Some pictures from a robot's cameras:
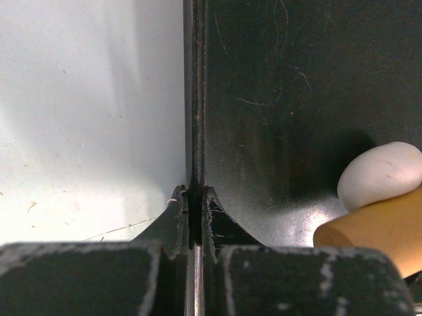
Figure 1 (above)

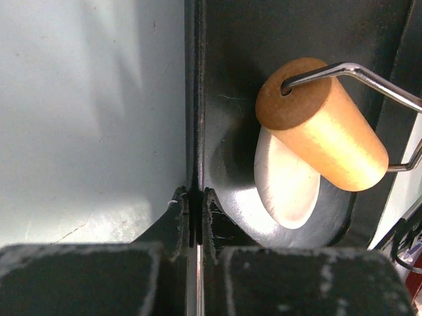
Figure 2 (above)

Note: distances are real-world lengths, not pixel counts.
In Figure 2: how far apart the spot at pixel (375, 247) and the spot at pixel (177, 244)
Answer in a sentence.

The direct distance between the spot at pixel (375, 247) and the spot at pixel (177, 244) works out to 43.3 centimetres.

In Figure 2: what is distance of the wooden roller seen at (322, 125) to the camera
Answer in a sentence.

The wooden roller seen at (322, 125) is at a depth of 12.9 centimetres.

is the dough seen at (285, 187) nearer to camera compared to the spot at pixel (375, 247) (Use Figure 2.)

yes

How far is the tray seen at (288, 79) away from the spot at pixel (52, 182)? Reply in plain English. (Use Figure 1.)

Straight-line distance, the tray seen at (288, 79) to the spot at pixel (52, 182): 12.7 centimetres.

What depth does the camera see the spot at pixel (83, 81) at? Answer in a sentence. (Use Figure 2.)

Seen from the camera, the spot at pixel (83, 81) lies at a depth of 10.1 centimetres.

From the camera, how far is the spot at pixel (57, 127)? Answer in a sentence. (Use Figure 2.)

The spot at pixel (57, 127) has a depth from the camera of 10.1 centimetres.

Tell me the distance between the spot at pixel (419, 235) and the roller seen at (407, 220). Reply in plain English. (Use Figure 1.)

Straight-line distance, the spot at pixel (419, 235) to the roller seen at (407, 220): 0.8 centimetres.

